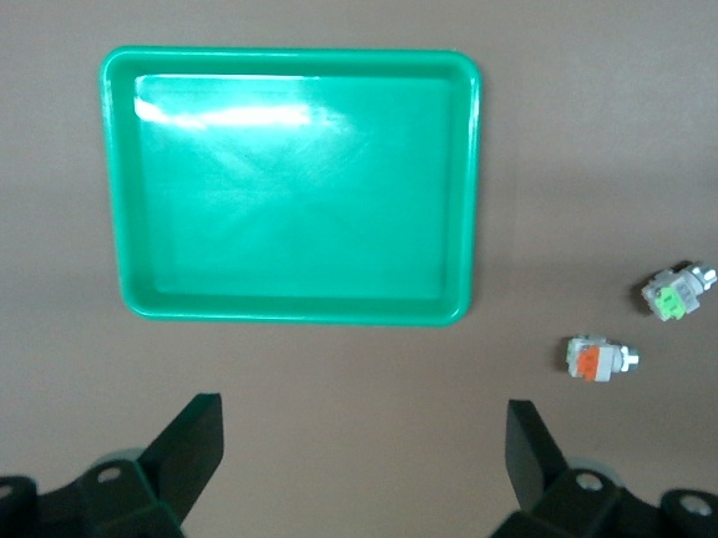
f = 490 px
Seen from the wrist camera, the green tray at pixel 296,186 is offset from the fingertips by 0.085 m to the left.
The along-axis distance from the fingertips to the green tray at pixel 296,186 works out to 0.308 m.
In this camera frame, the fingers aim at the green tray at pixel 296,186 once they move up.
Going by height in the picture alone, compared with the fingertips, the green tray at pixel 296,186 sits higher.
